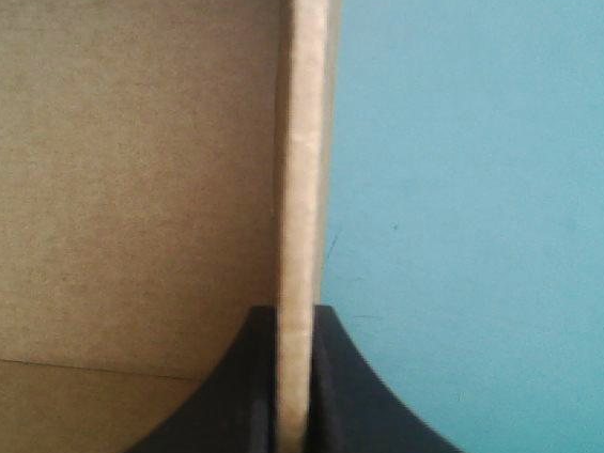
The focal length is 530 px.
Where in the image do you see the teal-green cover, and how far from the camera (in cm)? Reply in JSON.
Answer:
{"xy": [479, 188], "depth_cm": 31.2}

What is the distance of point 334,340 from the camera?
0.334ft

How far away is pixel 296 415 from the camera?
0.089 meters

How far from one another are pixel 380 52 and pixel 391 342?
0.167 metres

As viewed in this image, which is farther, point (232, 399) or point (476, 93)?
point (476, 93)

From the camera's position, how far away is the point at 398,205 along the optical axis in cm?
30.7

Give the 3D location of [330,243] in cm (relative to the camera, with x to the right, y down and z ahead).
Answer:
(1.6, 0.9, 30.2)

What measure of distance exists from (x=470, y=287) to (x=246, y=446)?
0.264 metres

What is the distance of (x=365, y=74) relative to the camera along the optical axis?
0.305m

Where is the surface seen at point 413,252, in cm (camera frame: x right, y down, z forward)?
(6.4, 1.5, 30.7)

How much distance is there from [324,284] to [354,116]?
0.322ft

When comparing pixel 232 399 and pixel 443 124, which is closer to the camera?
pixel 232 399

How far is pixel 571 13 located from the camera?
1.050 ft

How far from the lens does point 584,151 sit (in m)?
0.320

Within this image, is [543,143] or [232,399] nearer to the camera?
[232,399]

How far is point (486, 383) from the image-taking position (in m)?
0.312

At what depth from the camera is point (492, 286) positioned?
12.31 inches
